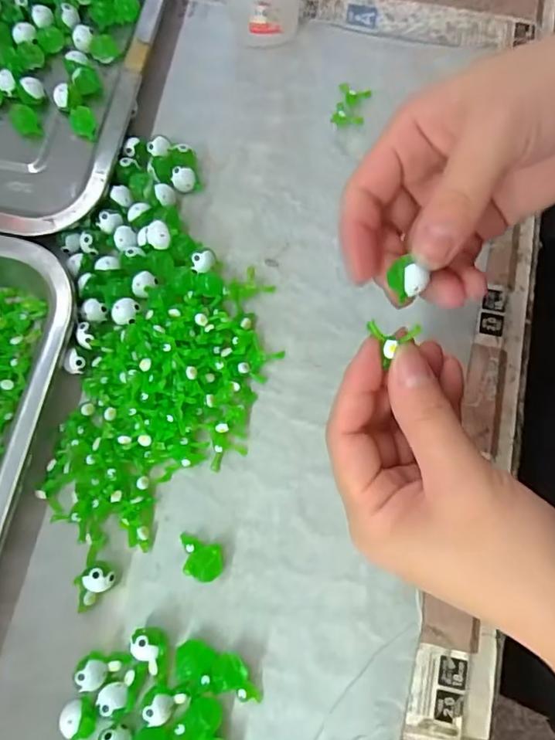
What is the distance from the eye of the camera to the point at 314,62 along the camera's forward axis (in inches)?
13.86

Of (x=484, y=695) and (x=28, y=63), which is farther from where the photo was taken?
(x=28, y=63)

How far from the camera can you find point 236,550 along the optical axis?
0.269 m

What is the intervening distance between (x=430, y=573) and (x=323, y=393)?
12.6cm

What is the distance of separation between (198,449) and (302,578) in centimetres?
8.2

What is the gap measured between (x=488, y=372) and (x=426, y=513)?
13.6cm

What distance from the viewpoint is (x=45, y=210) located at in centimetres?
32.4

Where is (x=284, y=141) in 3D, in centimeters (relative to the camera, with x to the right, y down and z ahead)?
(0.5, -14.1, 33.3)

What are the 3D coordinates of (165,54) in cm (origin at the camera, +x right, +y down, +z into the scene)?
(-7.3, -20.7, 35.3)

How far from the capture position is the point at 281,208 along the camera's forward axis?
1.048 ft

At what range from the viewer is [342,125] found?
33.2 centimetres

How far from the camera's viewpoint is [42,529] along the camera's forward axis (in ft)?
0.891

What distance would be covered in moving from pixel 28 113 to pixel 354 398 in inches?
11.04

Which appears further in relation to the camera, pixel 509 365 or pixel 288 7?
pixel 288 7

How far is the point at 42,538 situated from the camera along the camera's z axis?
10.67 inches

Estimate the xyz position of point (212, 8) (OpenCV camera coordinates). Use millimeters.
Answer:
(-43, -243, 362)

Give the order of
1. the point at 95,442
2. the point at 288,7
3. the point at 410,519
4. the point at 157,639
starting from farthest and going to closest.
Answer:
the point at 288,7, the point at 95,442, the point at 157,639, the point at 410,519

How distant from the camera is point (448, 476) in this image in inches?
7.00

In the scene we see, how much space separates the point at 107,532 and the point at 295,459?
0.334ft

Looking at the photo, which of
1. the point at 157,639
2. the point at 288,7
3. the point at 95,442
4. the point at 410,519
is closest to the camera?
the point at 410,519

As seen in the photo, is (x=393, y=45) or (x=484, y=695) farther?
(x=393, y=45)

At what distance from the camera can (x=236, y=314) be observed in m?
0.297

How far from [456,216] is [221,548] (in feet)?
0.607
